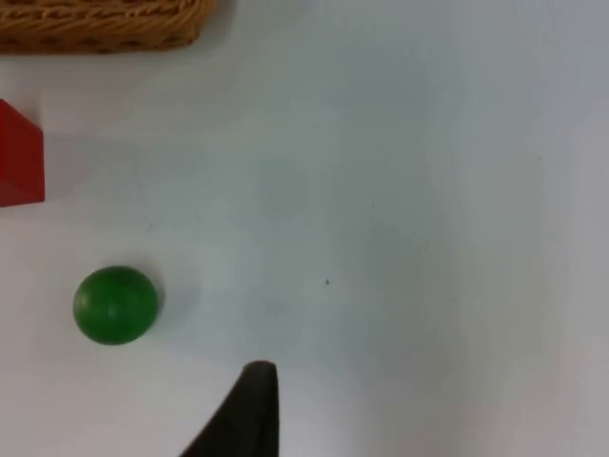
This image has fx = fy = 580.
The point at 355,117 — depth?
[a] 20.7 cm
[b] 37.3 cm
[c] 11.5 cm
[b] 37.3 cm
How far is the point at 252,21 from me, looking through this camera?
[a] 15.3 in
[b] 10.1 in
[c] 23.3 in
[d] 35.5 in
[a] 15.3 in
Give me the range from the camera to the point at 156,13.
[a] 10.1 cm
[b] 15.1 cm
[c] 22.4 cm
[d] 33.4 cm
[d] 33.4 cm
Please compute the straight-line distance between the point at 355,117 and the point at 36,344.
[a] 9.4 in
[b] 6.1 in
[a] 9.4 in
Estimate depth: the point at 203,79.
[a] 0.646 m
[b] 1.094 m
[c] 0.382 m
[c] 0.382 m
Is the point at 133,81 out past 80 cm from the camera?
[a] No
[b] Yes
[a] No
